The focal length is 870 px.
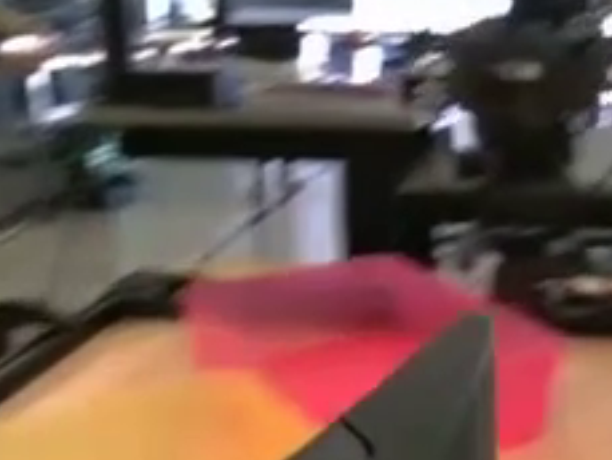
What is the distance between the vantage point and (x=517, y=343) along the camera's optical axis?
59.7 centimetres

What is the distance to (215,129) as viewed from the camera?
1.202 m

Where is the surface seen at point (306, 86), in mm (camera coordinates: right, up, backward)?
(5, 221, -1360)

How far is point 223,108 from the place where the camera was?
1.217 metres

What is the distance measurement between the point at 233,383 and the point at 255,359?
196 mm

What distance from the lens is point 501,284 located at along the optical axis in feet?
2.539

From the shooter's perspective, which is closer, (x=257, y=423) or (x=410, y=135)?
(x=257, y=423)

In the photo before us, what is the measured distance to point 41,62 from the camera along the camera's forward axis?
4.845 m

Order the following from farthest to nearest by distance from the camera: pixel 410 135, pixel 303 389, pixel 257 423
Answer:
pixel 410 135, pixel 303 389, pixel 257 423

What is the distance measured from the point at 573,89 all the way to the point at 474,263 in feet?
1.140

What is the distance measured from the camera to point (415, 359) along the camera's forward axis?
89mm

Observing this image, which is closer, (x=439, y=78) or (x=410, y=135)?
(x=439, y=78)

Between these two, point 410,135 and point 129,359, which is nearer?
point 129,359

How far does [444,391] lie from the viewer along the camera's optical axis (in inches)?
3.16

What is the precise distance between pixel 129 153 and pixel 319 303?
0.559 metres

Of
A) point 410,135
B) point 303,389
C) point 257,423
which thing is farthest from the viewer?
point 410,135

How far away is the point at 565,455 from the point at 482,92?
244mm

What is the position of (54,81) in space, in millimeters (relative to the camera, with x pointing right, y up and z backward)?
(-1272, 785, -4901)

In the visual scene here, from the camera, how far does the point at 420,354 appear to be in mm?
91

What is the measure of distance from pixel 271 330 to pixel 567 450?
287mm

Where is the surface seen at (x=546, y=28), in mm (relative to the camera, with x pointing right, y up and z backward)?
(156, 132, -544)

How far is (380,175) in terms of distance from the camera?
1170 mm

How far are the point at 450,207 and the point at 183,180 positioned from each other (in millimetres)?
4364
